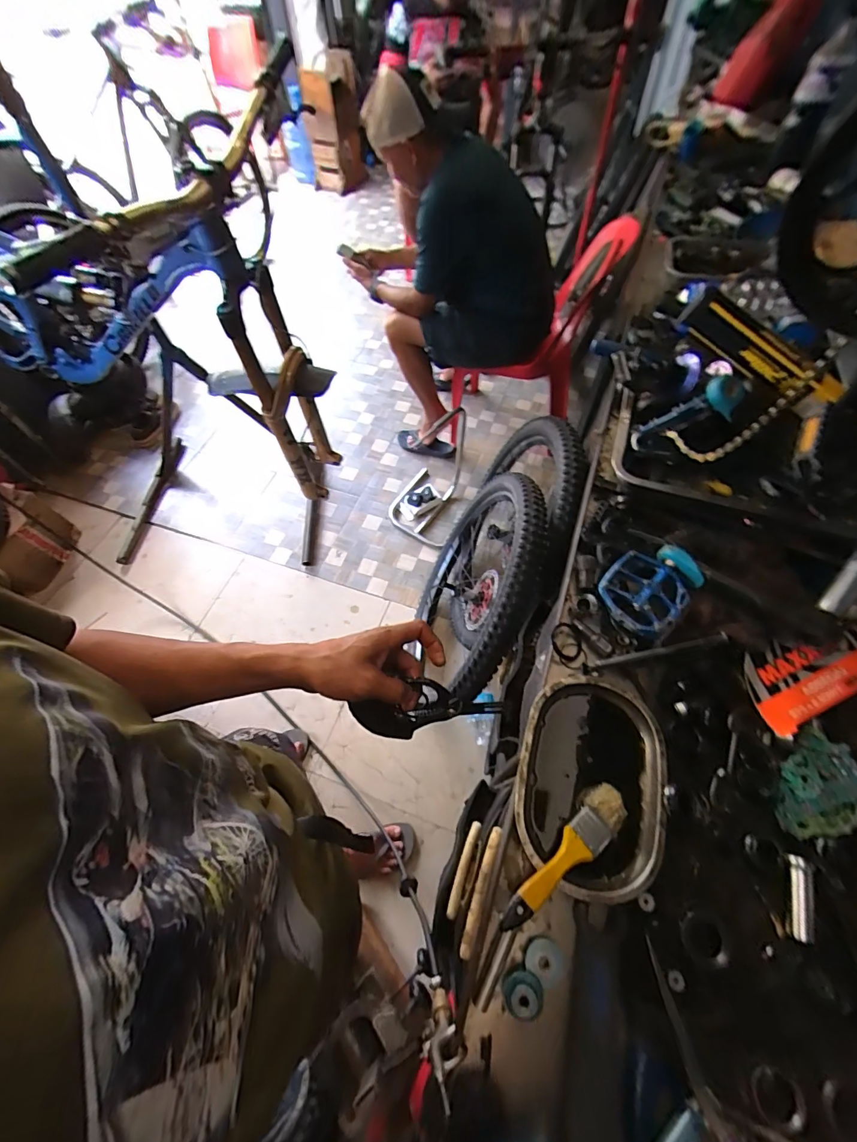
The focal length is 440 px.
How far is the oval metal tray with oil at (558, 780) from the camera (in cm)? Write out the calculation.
Endpoints: (590, 678), (590, 902)
Actual size ≈ 25.1 cm
Size in the image = 902 - 678 = 224 px
Distance = focal length · actual size / size in the image = 440 · 25.1 / 224 = 49.3 cm
